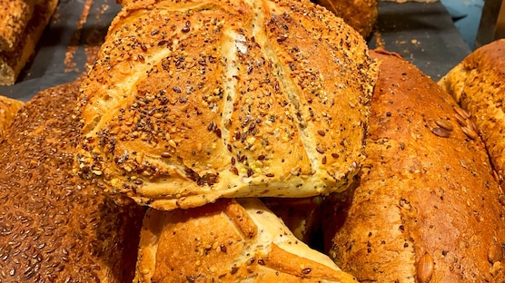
Range to the loaf of bread located at 224,92?
a. 7.2 inches b. 31.0 inches c. 64.1 inches d. 15.0 inches
d

